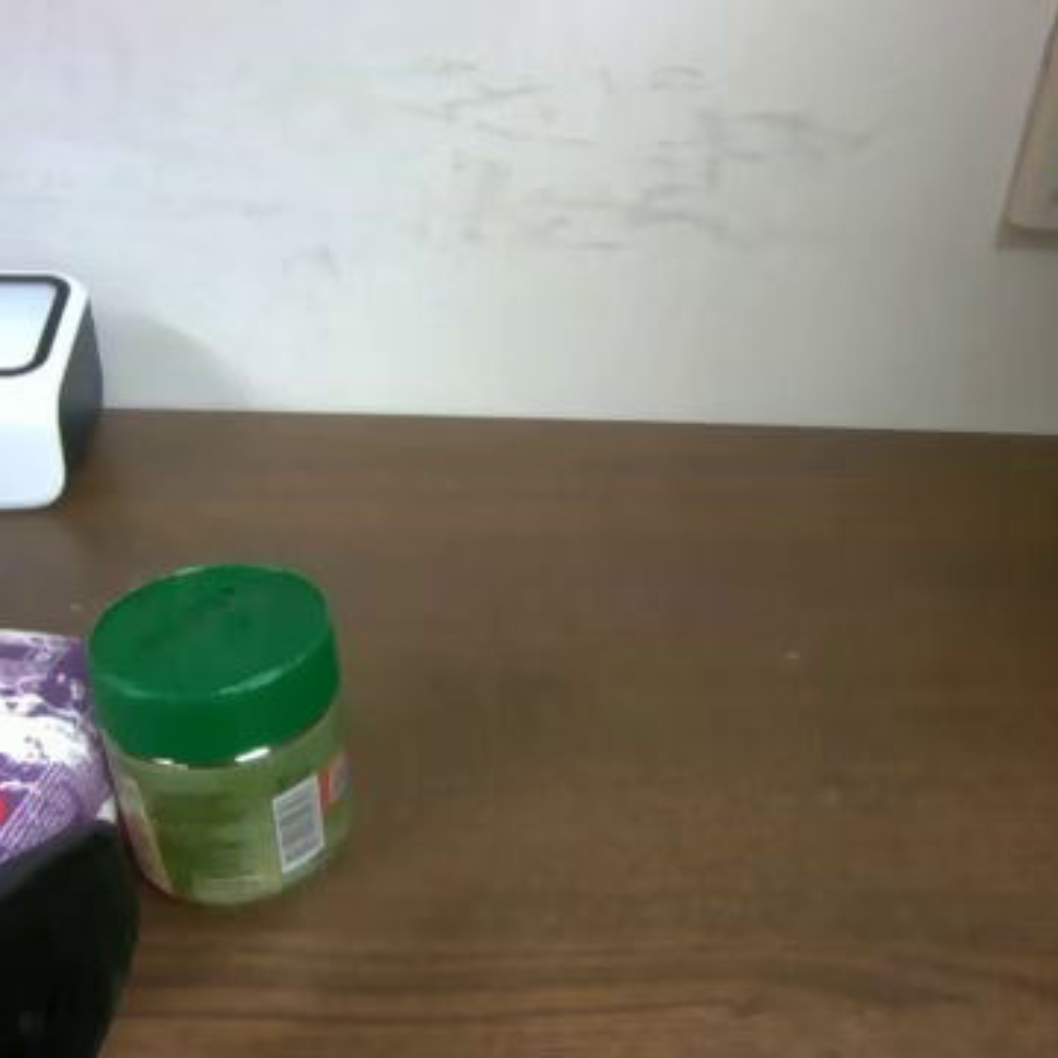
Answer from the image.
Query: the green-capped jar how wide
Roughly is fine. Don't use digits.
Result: Six centimetres.
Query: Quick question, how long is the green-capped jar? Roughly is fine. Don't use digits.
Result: Ten centimetres.
